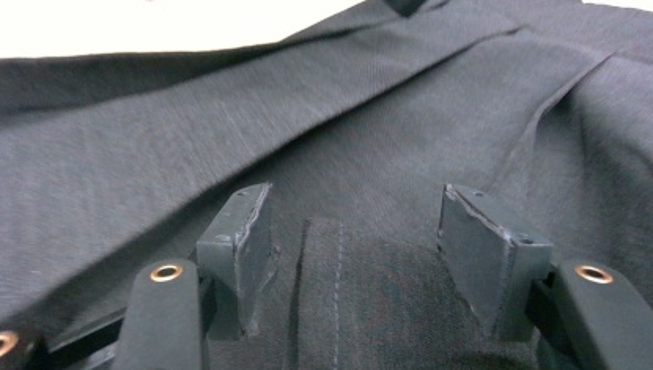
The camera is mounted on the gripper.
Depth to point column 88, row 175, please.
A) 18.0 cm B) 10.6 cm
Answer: A
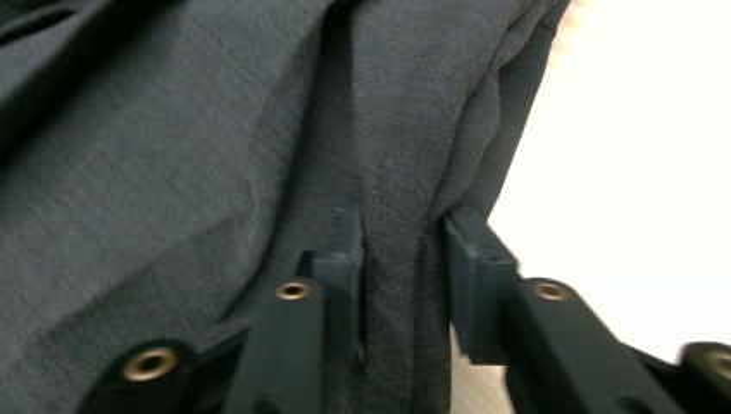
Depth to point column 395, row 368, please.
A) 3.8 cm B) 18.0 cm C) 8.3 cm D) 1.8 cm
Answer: C
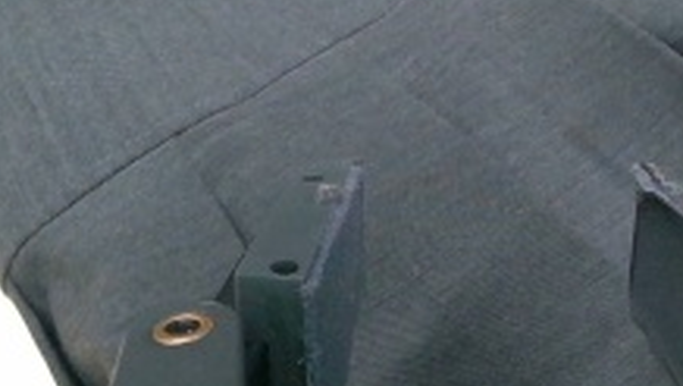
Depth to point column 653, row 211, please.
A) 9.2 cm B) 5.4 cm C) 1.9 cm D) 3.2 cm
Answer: A
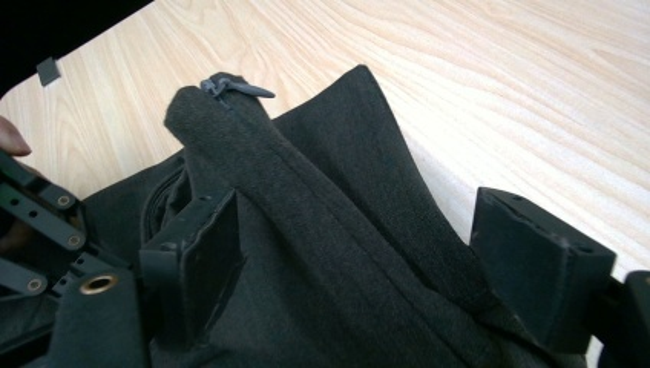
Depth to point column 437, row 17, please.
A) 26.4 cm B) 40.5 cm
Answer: A
